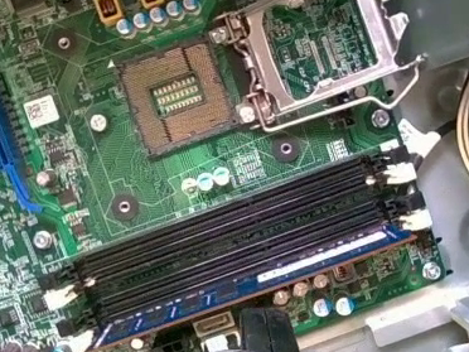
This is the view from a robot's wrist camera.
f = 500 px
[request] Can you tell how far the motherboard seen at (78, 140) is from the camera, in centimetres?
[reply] 21.5cm.
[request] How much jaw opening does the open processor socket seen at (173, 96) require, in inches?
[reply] 1.5in.
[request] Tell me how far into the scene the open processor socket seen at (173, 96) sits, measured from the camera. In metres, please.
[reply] 0.214m.
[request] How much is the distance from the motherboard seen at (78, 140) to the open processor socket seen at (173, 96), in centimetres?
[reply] 4.5cm.
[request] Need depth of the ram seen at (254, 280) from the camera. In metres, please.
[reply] 0.200m.
